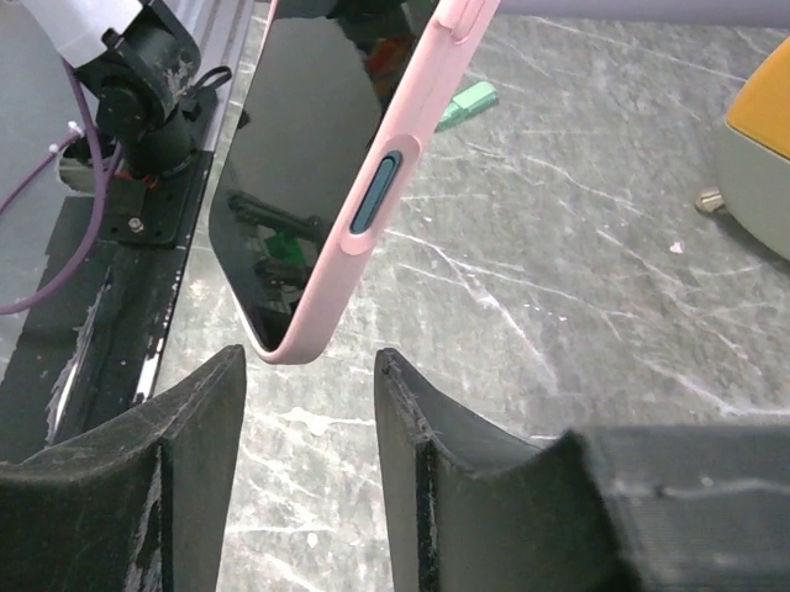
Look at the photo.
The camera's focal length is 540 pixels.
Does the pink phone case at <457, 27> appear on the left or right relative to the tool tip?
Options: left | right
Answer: right
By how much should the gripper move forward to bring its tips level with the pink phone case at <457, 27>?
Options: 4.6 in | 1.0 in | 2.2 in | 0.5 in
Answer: 0.5 in
